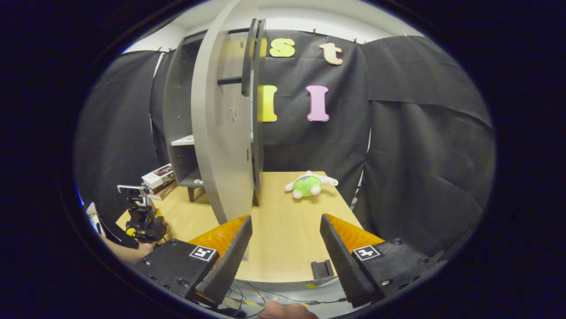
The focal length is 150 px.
What's the distance to point column 356, row 105 from the camera position, in cm? Number only.

92.3

What's the distance to point column 246, row 263 from the camera position, in cm? Number only.

33.4

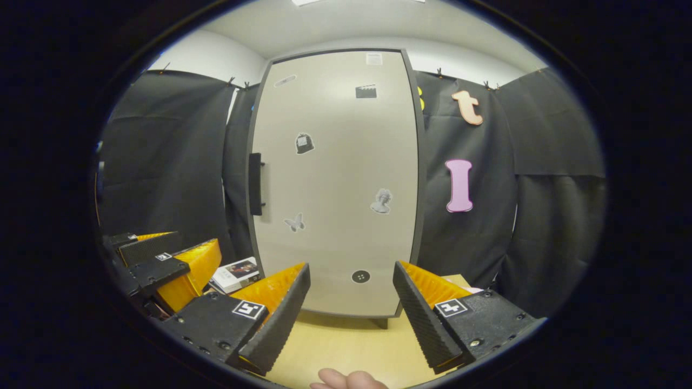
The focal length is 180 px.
What's the distance to the door located at column 334, row 179 from the camera position, in cm? Number only.

34.8

What's the distance to point column 363, row 313 from the camera position, in cm? Number only.

38.5

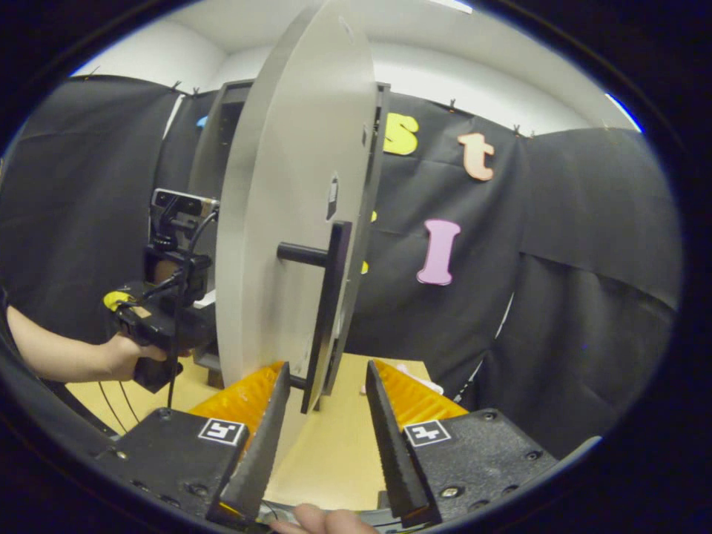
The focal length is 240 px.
What's the distance to point column 446, row 386 from the camera position, in cm? Number only.

113.4

What's the distance to point column 467, row 136 from the camera position, in cm? Number only.

91.6

